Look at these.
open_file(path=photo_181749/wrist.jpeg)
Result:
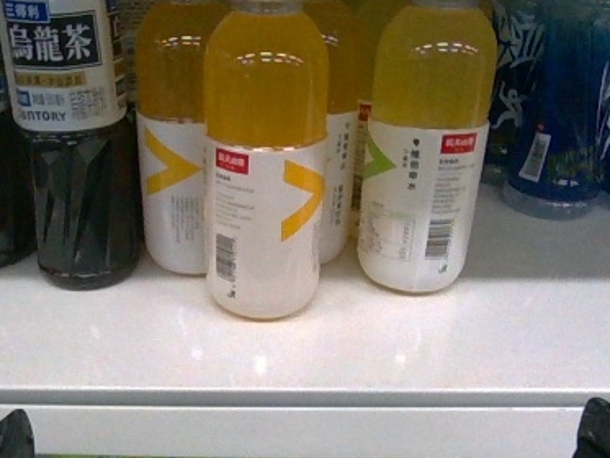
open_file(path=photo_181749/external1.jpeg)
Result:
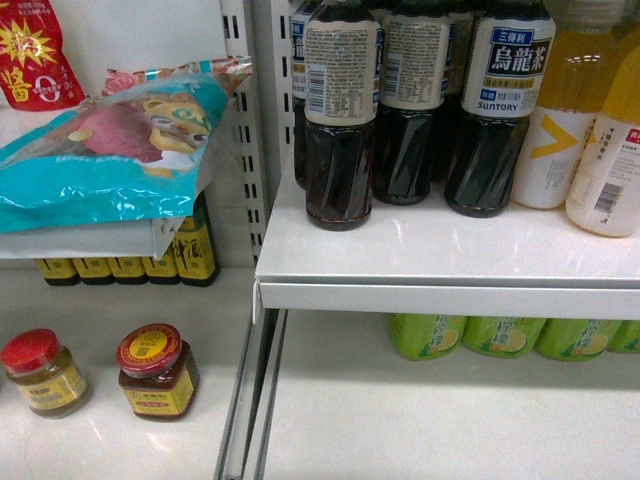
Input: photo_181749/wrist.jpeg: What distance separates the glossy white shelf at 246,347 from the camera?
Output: 34.0 centimeters
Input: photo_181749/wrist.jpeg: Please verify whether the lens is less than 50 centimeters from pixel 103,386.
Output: Yep
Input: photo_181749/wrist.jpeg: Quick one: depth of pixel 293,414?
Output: 30.7 centimeters
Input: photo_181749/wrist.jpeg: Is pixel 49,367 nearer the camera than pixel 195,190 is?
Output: Yep
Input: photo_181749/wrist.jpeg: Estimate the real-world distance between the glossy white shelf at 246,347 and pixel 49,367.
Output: 10.2 centimeters
